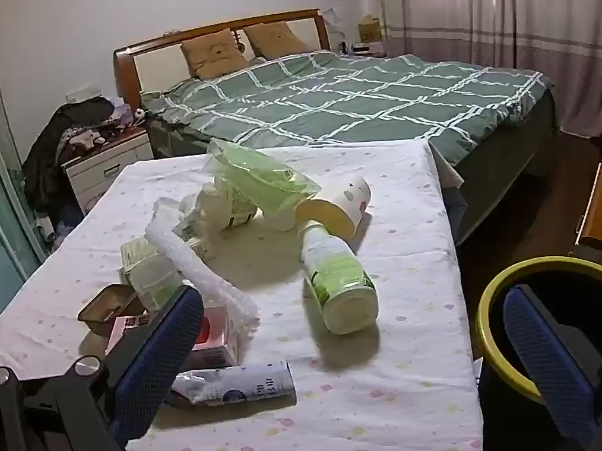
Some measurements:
**Question:** How wide is the white container located at (344, 293) where the fingers would close on it? Report lengths in millimeters. Tell me briefly.
**Answer:** Around 50 mm, I'd say.

**Question:** Which of the two, the paper cup located at (341, 202) or the white dotted cloth located at (377, 438), is further from the camera? Tell me briefly.
**Answer:** Probably the paper cup.

**Question:** Estimate how far from the lens the white container located at (344, 293) is. Report lengths in millimeters. Tell me briefly.
**Answer:** Roughly 295 mm.

